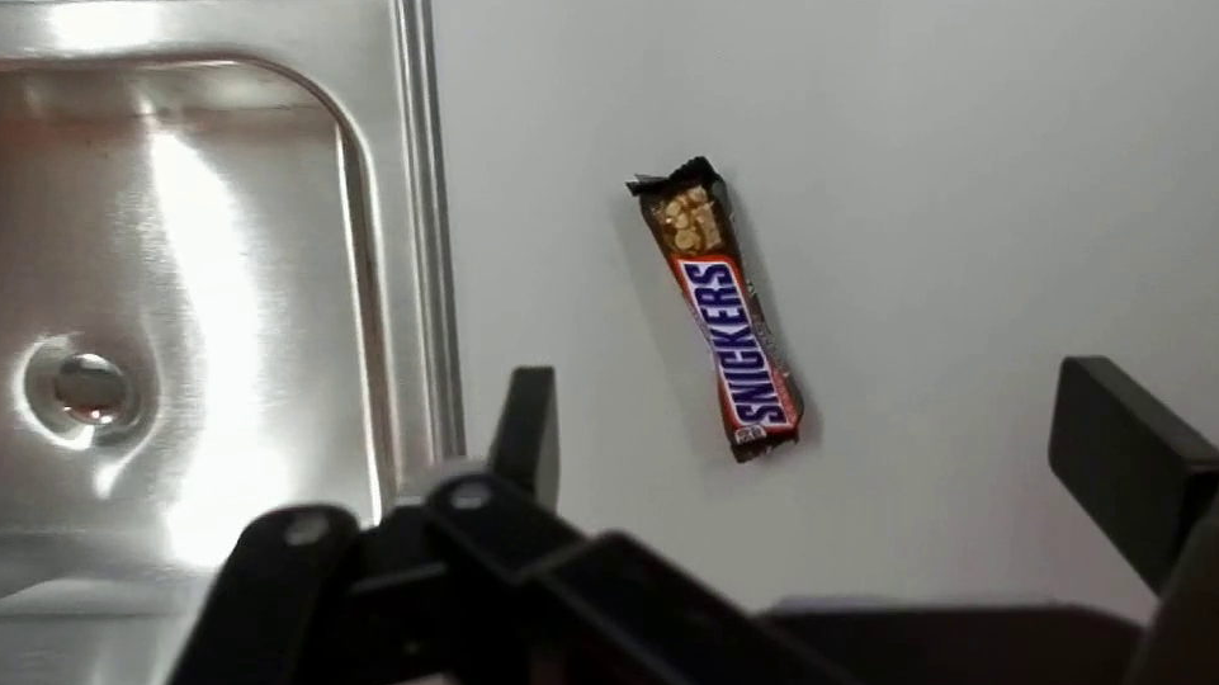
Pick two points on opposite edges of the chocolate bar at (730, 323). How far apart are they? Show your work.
Actual size ≈ 12.1 cm
Edge pixels: (671, 174), (777, 442)
Size in the image = √((777 − 671)² + (442 − 174)²) = 288 px
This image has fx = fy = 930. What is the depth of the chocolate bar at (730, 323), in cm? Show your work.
Depth = focal length × actual size / size in the image = 930 × 12.1 / 288 = 39.1 cm
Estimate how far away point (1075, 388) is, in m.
0.154
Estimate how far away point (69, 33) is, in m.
0.355
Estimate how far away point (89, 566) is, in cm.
45.8
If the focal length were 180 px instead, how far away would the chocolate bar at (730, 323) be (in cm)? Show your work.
Depth = focal length × actual size / size in the image = 180 × 12.1 / 288 = 7.6 cm
